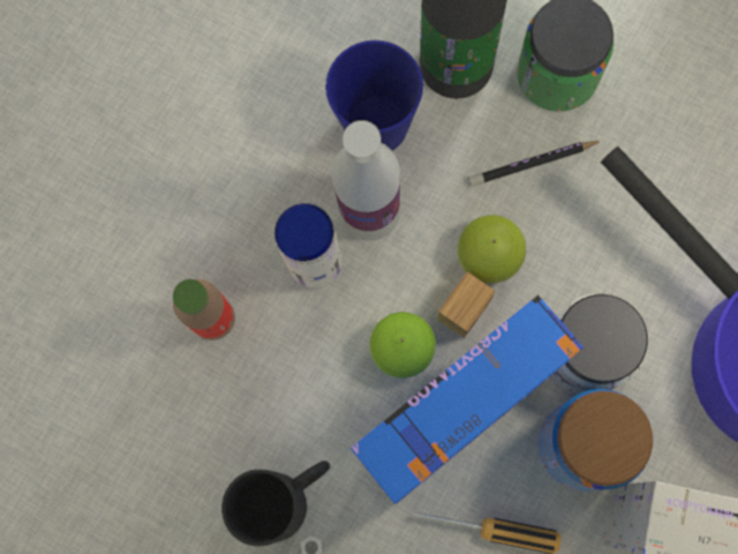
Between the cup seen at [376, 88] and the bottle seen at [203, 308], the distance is 29.6 cm.
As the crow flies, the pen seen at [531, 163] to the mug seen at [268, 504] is 42.0 cm.
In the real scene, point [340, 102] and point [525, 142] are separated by 19.2 cm, point to point.
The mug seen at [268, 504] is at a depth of 107.9 cm.
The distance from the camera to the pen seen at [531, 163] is 113.0 cm.
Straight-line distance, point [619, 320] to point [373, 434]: 30.6 cm.
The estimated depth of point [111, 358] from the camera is 111.6 cm.
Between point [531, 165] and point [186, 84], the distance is 36.1 cm.
